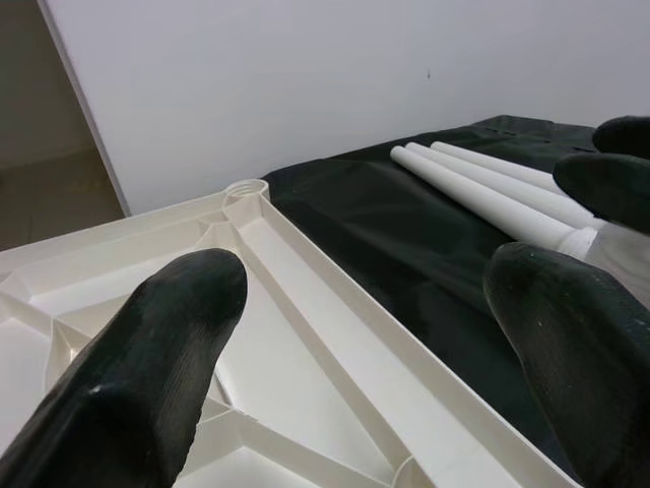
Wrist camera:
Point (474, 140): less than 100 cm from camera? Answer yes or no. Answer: yes
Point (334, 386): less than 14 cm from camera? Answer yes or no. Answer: no
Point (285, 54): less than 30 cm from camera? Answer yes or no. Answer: no
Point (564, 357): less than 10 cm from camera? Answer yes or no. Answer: yes
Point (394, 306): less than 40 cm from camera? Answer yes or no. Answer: yes
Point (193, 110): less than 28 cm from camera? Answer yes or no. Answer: no
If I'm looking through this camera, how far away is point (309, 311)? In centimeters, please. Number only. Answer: 31.8
